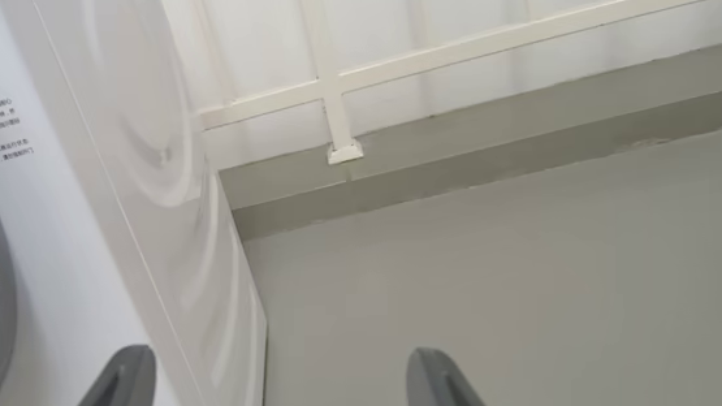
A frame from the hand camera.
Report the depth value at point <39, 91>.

40.2 centimetres

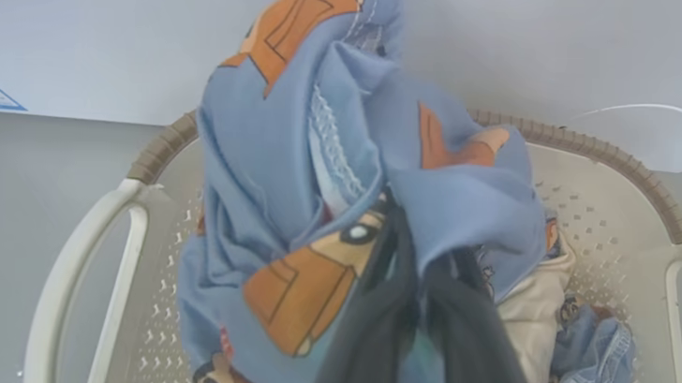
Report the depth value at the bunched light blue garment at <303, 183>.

11.2 centimetres

